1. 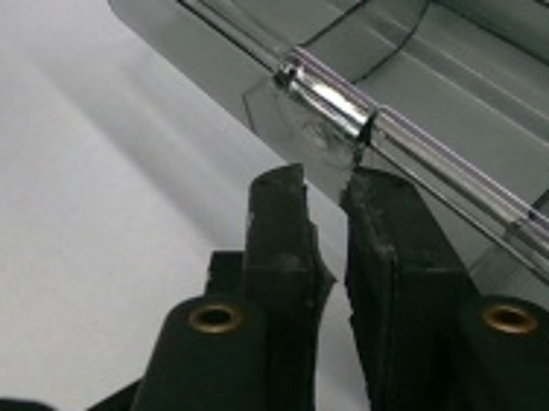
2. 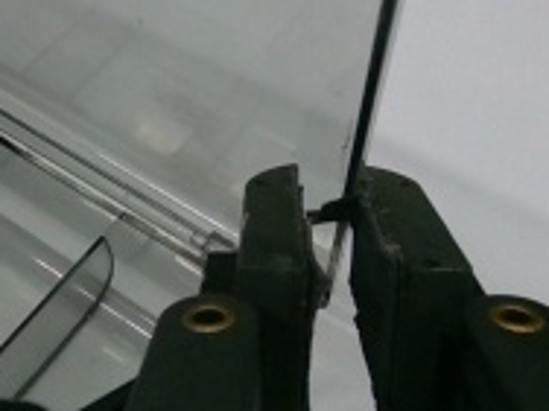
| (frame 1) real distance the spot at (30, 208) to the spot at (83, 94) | 3.7 cm |
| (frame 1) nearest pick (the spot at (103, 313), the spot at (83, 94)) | The spot at (103, 313) |
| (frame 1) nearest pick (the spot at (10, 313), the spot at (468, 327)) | The spot at (468, 327) |
